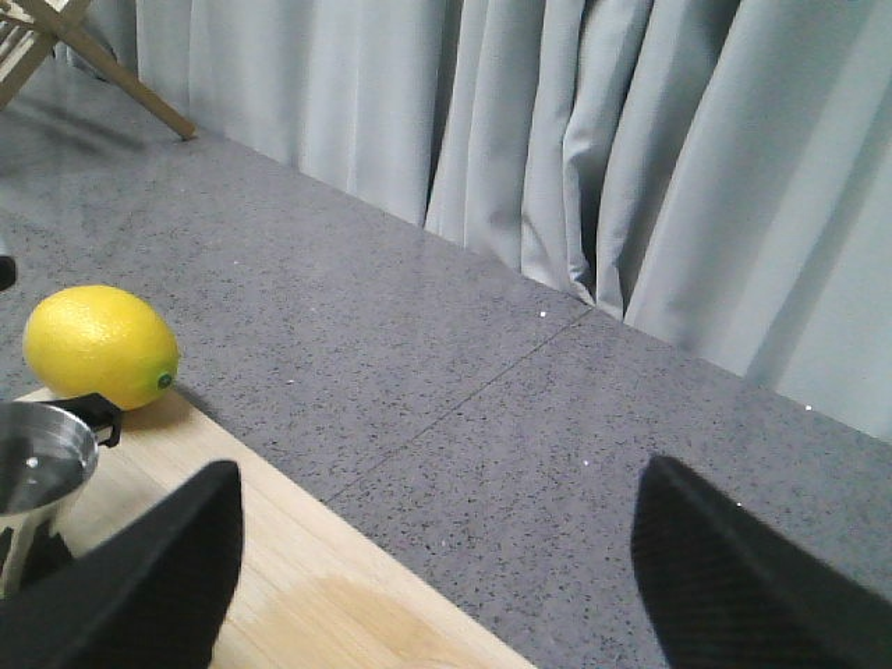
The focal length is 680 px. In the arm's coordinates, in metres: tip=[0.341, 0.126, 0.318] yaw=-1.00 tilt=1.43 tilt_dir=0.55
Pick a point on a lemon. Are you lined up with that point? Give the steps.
Lemon: at (98, 346)
Spot straight below the gripper: below the picture
Offset right in the picture ≈ -0.162 m
Offset up in the picture ≈ 0.211 m
Picture right, in the arm's axes = (cos(yaw), sin(yaw)) = (cos(-1.00), sin(-1.00)) = (0.540, -0.841)
Picture up, in the arm's axes = (-sin(yaw), cos(yaw)) = (0.841, 0.540)
Move = offset right × picture right + offset up × picture up = -0.162 × (0.540, -0.841) + 0.211 × (0.841, 0.540) = (0.090, 0.250) m
Target = tip + move = (0.341, 0.126) + (0.090, 0.250) = (0.431, 0.376) m
Distance to move = √(0.090² + 0.250²) = 0.266 m
Lined up (within 0.02 m)? 0.266 ≥ 0.02, so no
